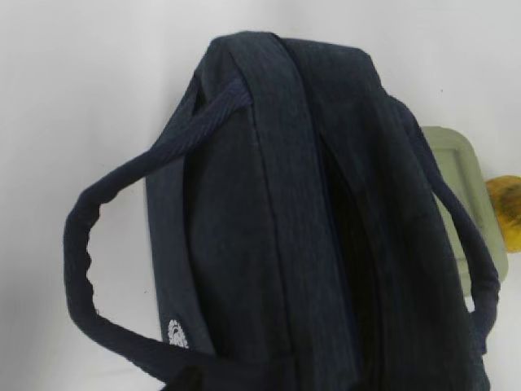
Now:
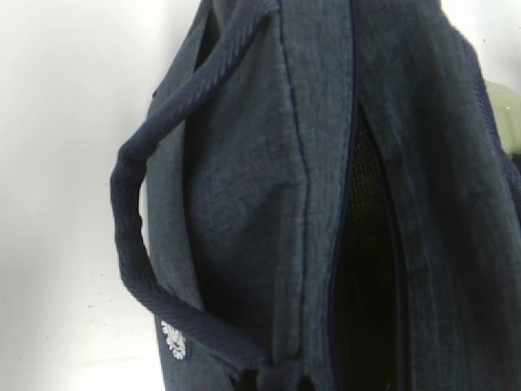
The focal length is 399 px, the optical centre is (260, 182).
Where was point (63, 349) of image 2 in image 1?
[74, 360]
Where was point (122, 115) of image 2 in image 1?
[128, 152]
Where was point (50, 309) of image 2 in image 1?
[62, 324]
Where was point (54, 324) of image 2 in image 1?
[66, 338]
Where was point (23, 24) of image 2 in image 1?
[44, 76]
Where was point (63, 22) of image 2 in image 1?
[78, 74]
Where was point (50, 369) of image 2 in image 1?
[62, 378]
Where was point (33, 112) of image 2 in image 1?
[52, 151]
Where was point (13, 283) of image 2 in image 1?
[31, 300]
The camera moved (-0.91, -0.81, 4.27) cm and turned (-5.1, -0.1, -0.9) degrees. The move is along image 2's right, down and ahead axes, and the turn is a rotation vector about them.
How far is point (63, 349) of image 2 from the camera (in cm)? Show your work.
In image 1: (74, 360)
Lens distortion: small
Corrected for the turn = (74, 360) rotated by (5.1, 0.1, 0.9) degrees = (79, 316)
Parallax in y = 316 - 349 = -33 px
Pixels from centre = 316 - 182 = 134 px
Depth = (focal length * move down - pixels from centre * move ahead) / parallax = (399 * (-0.81) - 134 * 4.27) / (-33) = (-323.19 - 572.18) / (-33) = -895.37 / (-33) = 27.1 cm
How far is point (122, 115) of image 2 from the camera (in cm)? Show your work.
In image 1: (128, 152)
Lens distortion: small
Corrected for the turn = (128, 152) rotated by (5.1, 0.1, 0.9) degrees = (128, 114)
Parallax in x = 128 - 122 = 6 px, too small to triangulate
Depth by eye ≈ 31.4 cm
